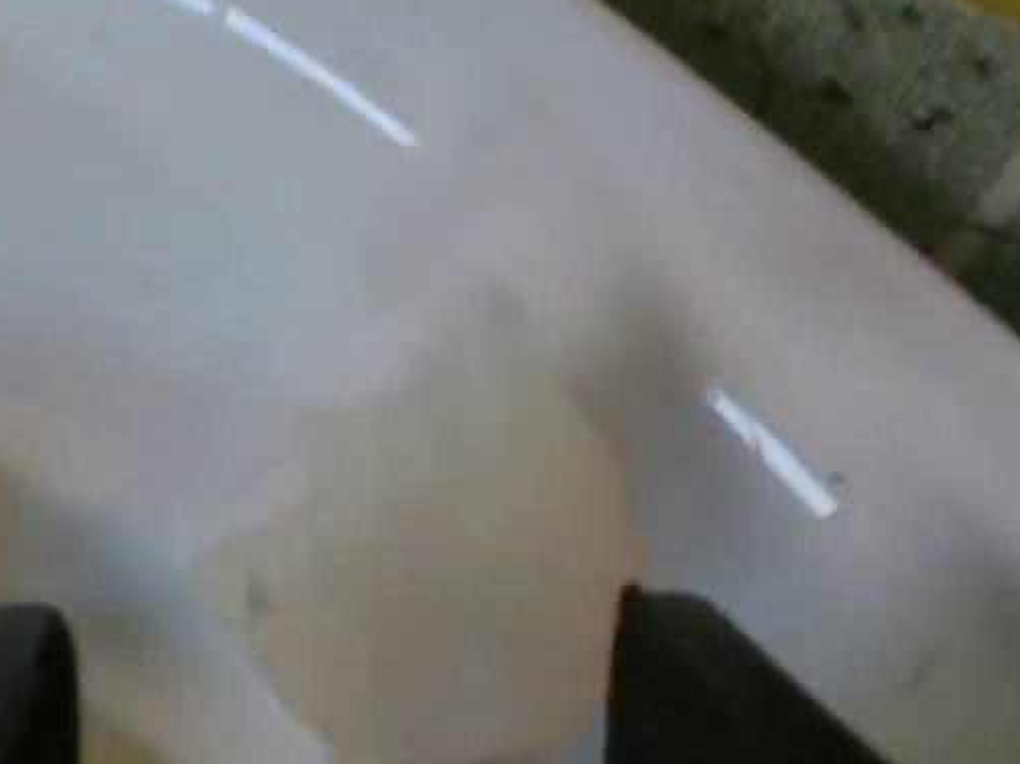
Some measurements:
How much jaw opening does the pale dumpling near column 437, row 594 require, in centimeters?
My estimate is 4 cm.
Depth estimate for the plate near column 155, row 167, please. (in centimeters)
Roughly 16 cm.
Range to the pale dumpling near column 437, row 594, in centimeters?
It's roughly 16 cm from the lens.
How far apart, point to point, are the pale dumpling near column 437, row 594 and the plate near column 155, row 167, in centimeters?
Somewhere around 4 cm.
